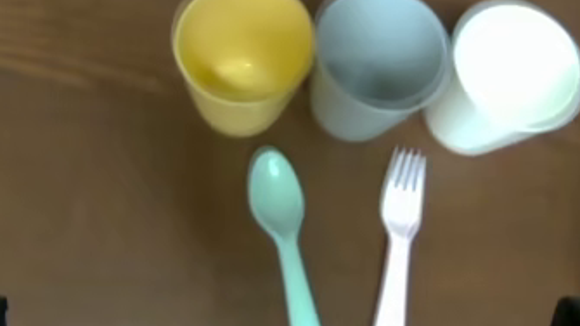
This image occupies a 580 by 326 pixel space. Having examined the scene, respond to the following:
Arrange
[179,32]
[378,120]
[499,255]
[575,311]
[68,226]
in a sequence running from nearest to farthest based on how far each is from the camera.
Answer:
[575,311], [179,32], [378,120], [68,226], [499,255]

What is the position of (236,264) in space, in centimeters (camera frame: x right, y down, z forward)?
(-3.3, 6.2, 34.9)

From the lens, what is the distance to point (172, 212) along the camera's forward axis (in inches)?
13.85

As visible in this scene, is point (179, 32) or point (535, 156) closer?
point (179, 32)

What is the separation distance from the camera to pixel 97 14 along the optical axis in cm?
38.3

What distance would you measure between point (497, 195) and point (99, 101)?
273mm

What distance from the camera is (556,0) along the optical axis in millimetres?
436

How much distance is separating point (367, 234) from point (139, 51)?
0.196m

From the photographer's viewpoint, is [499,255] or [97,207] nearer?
[97,207]

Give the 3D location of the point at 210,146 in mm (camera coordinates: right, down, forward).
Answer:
(-52, -11, 367)

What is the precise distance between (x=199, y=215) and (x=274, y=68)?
0.107 meters

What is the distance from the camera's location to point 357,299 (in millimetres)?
352

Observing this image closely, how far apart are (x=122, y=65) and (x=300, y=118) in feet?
0.415

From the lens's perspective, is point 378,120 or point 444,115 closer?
point 378,120

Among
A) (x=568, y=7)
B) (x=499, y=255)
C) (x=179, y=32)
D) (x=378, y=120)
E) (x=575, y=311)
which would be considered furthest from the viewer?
(x=568, y=7)

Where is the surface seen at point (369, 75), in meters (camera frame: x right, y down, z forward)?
(0.053, -0.059, 0.378)

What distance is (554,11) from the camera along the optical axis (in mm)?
433

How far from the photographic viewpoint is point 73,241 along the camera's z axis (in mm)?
339

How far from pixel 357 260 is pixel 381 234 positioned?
23 millimetres

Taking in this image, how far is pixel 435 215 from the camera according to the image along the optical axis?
1.228 feet

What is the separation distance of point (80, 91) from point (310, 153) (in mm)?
158

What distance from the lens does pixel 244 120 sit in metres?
0.329

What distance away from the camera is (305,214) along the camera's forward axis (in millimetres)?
363
